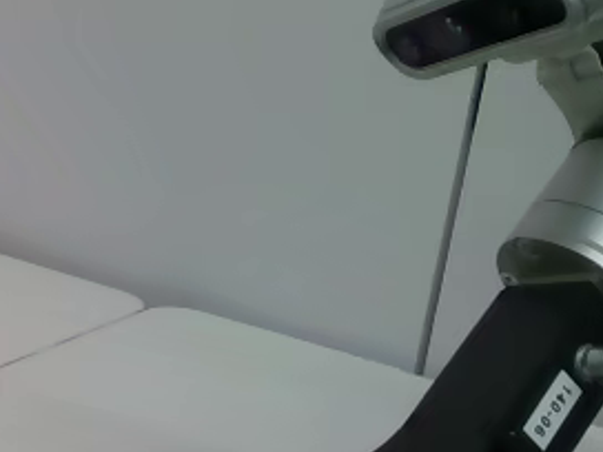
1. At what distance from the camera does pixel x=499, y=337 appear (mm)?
about 415 mm
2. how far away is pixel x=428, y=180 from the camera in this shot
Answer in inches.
about 32.5 in
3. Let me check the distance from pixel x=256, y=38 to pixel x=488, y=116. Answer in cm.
about 15.7 cm
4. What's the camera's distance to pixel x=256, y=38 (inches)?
about 33.5 in
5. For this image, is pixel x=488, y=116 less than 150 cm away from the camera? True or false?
true
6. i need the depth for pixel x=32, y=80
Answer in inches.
about 35.9 in
